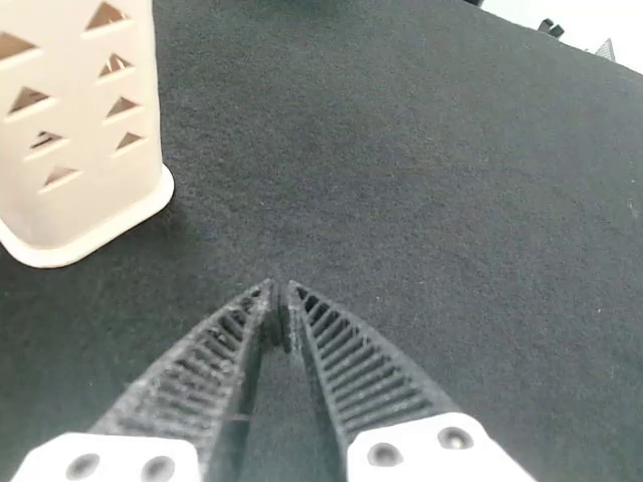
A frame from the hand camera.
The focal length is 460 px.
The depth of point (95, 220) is 19 cm.
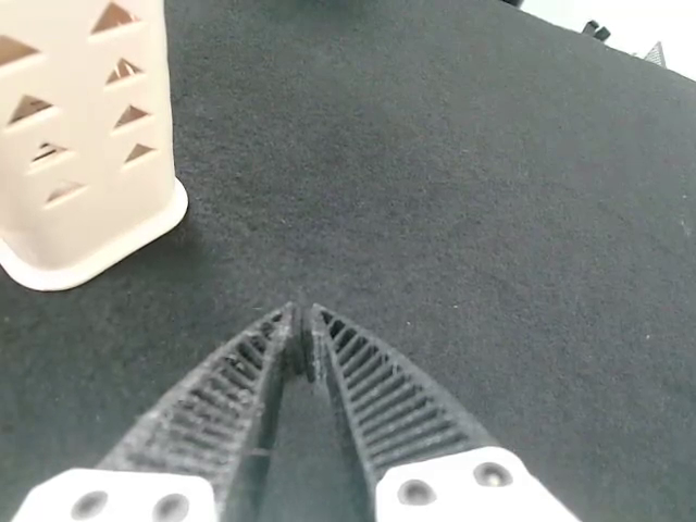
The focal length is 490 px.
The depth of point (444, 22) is 35 cm.
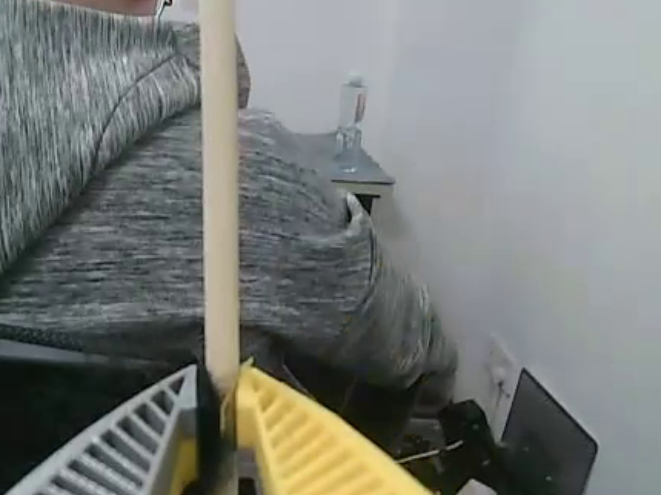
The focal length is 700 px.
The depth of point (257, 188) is 48 cm.
